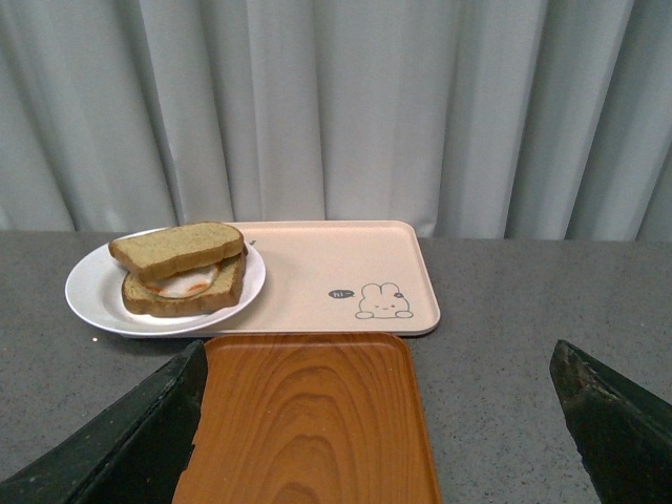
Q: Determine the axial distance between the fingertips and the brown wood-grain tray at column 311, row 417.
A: The brown wood-grain tray at column 311, row 417 is 0.172 m ahead.
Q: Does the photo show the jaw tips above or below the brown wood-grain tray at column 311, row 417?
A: In the photo, the jaw tips are above the brown wood-grain tray at column 311, row 417.
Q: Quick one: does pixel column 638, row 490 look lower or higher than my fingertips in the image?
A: Pixel column 638, row 490 is lower in the image.
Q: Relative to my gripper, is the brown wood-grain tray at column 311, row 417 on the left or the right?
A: Looks like left.
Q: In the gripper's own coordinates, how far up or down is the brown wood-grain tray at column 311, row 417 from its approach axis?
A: The gripper should go 0.238 m down.
